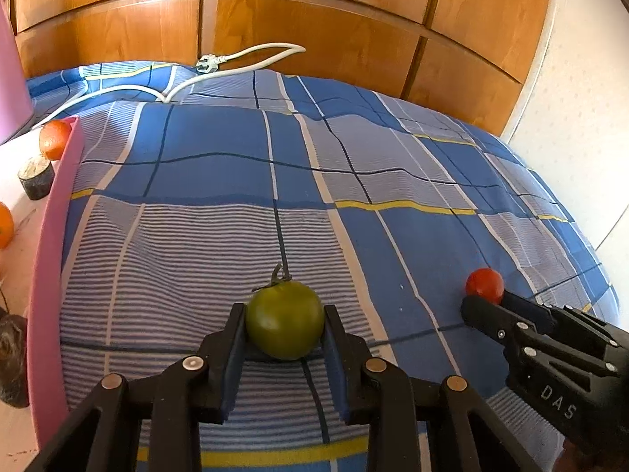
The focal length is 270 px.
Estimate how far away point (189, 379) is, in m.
0.070
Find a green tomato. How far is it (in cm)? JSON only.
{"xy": [284, 314], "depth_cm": 9.9}
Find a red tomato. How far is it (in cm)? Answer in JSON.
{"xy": [484, 282], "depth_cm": 13.6}
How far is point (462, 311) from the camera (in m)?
0.139
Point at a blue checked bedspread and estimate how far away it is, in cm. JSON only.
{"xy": [383, 200], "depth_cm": 21.4}
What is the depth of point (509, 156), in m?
0.400
